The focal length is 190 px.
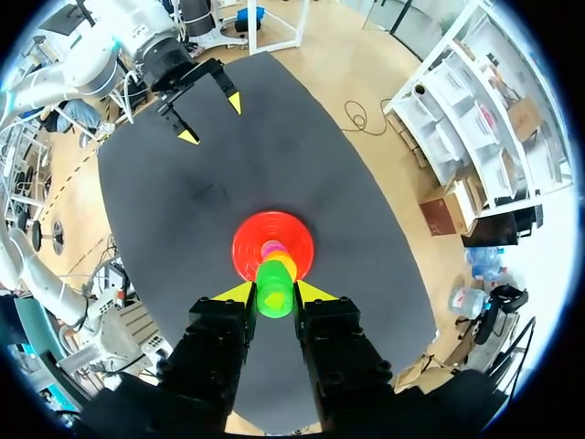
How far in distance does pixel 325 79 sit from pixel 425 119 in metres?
0.89

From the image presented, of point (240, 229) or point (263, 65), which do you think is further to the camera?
point (263, 65)

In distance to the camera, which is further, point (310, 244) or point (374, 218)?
point (374, 218)

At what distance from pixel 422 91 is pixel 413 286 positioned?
133.9cm

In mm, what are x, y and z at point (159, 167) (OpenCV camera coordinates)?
(-310, -117, 411)

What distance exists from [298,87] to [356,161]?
267mm

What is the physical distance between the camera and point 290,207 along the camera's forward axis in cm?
42.1

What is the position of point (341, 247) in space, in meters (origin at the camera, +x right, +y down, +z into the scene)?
(0.134, 0.076, 0.418)

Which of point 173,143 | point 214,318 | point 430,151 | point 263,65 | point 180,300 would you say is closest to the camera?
point 214,318

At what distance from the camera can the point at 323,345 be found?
2.53 inches

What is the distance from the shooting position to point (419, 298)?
416mm

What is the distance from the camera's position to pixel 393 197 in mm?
1242

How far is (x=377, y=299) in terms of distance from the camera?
40.9 cm

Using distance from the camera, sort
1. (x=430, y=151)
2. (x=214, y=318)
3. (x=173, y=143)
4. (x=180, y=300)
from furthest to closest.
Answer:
(x=430, y=151) → (x=173, y=143) → (x=180, y=300) → (x=214, y=318)

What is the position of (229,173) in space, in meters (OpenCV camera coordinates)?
(-0.117, -0.091, 0.421)

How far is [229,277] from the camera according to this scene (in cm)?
39.3

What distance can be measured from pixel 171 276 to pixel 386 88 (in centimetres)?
212.6

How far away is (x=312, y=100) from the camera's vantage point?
0.46 meters

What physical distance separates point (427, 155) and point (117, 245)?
1868 millimetres

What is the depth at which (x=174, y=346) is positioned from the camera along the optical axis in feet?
1.18

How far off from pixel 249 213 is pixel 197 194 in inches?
5.04

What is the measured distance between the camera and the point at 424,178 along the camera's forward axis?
1.28 metres
